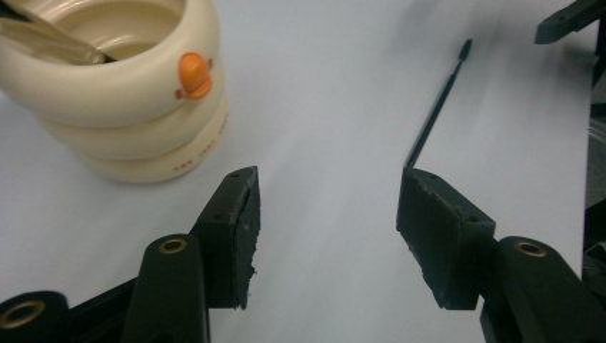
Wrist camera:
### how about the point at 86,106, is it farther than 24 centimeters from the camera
no

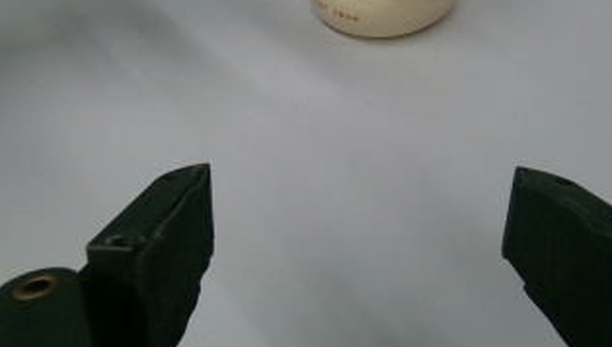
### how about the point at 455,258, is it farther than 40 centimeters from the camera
no

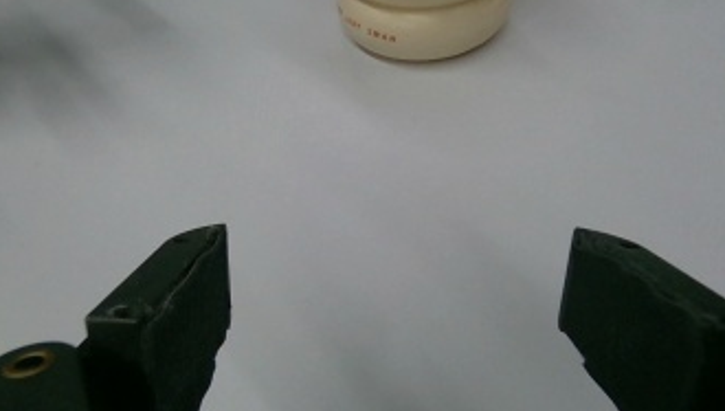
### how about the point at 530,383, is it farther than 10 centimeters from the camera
yes

